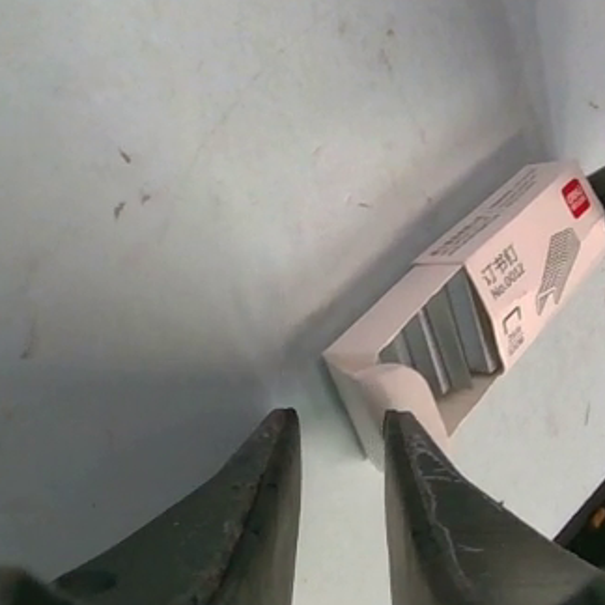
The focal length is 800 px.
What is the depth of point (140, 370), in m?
0.13
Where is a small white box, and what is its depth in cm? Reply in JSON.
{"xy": [525, 247], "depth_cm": 18.2}
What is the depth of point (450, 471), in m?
0.11
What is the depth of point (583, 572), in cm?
7.7
